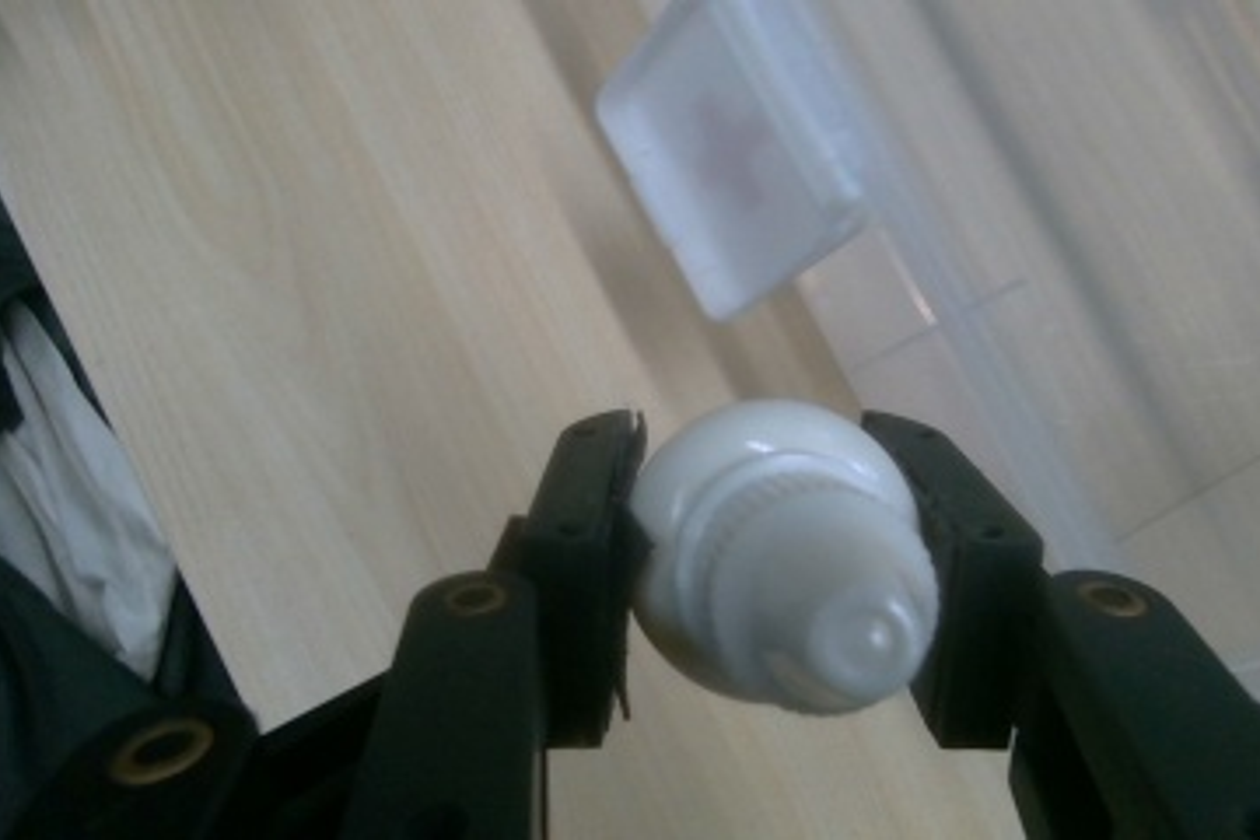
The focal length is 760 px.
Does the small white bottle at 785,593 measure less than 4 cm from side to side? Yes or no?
Yes.
